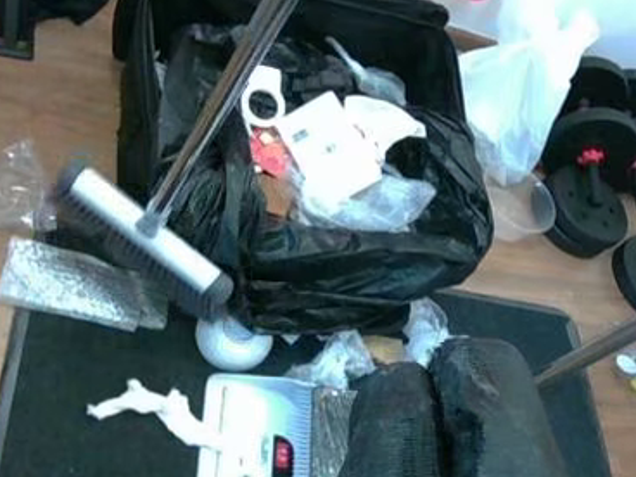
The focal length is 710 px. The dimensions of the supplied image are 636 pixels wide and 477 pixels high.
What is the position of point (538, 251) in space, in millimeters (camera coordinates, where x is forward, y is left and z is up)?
(1277, -416, -25)

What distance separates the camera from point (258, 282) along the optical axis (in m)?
0.84

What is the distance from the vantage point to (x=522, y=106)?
126.2cm

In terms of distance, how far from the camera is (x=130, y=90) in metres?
0.87

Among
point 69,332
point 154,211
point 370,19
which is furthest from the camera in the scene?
point 370,19

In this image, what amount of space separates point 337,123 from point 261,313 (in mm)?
272

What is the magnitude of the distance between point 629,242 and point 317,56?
0.77 meters

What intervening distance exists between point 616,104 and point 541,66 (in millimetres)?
265

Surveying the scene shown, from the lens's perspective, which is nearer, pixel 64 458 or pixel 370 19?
pixel 64 458

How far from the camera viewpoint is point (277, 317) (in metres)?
0.88

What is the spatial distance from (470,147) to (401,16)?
0.686ft

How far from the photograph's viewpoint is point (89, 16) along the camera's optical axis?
1069mm

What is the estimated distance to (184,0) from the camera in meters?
0.88

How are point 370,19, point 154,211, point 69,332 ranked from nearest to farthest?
point 154,211 < point 69,332 < point 370,19

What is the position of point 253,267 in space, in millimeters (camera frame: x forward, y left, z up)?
(821, 71, -34)

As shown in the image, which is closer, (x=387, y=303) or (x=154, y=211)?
(x=154, y=211)

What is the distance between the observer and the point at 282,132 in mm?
938

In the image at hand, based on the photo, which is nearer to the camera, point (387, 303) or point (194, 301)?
point (194, 301)

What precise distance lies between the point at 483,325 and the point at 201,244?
1.774 feet

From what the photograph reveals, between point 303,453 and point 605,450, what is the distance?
0.57 metres

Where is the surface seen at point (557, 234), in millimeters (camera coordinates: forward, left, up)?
(1290, -457, 8)

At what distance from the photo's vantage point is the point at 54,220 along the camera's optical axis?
899 millimetres

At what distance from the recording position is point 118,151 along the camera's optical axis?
0.94 m
